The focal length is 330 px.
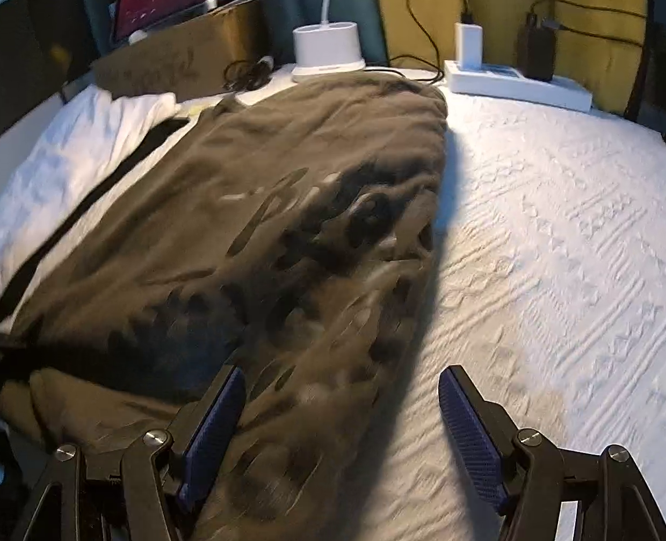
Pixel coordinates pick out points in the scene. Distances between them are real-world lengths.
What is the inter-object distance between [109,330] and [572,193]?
0.282m

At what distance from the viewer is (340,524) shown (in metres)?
0.087

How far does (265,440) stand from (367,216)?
0.348ft

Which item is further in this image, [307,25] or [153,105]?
[307,25]

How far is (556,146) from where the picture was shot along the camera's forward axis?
0.229 metres

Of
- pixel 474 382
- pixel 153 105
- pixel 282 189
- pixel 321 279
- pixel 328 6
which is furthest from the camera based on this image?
pixel 328 6

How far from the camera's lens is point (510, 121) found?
10.51 inches

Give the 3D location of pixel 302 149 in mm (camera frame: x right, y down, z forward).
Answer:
(-18, -73, 190)

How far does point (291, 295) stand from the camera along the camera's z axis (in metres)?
0.134

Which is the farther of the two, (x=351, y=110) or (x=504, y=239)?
(x=351, y=110)

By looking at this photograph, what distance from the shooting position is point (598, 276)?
0.136 meters

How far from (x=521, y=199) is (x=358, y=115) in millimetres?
121

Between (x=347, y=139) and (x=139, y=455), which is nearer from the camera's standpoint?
(x=139, y=455)

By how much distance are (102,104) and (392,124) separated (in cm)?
41.5

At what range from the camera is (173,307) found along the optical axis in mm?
121

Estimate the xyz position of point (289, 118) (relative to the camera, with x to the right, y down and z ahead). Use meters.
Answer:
(-0.031, -0.108, 0.217)

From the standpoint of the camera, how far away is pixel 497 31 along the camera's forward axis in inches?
11.78

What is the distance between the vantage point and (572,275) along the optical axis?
0.140 m

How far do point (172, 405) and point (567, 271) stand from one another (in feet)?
0.646

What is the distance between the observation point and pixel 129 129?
32.0cm

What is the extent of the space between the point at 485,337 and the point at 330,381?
70mm

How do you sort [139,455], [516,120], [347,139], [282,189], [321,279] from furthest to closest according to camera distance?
[516,120] > [347,139] > [282,189] > [321,279] > [139,455]

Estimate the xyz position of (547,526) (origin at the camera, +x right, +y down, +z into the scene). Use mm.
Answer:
(42, 50, 40)
